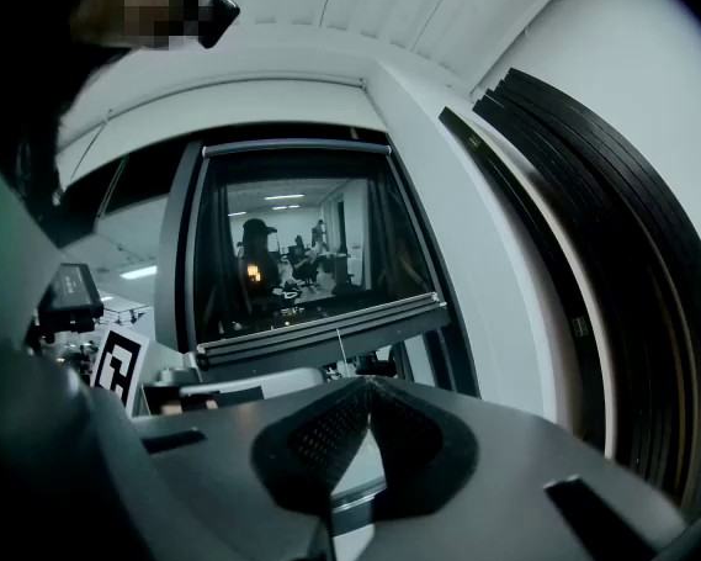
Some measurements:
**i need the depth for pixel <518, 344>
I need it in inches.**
16.3 in

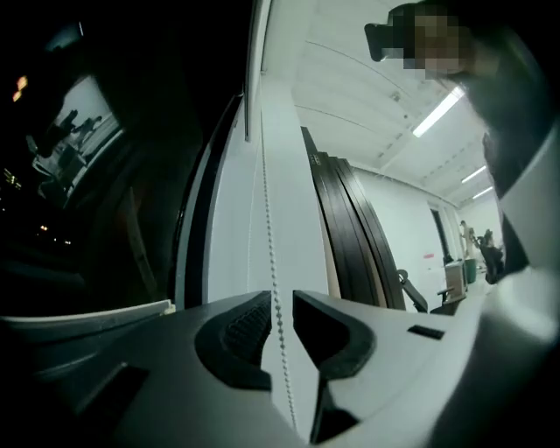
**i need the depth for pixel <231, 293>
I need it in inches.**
8.8 in

